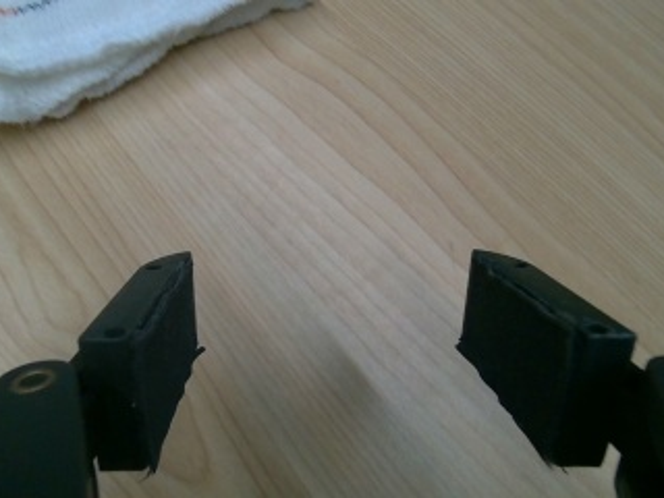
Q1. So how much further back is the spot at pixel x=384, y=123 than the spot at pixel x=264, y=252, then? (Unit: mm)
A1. ~34 mm.

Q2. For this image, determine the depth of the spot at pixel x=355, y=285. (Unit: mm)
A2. ~143 mm.

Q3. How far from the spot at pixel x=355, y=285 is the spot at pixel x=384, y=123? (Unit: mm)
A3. ~67 mm.

